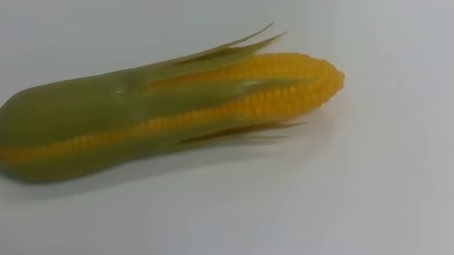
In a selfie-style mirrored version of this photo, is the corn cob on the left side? no
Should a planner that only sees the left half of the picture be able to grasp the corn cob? yes
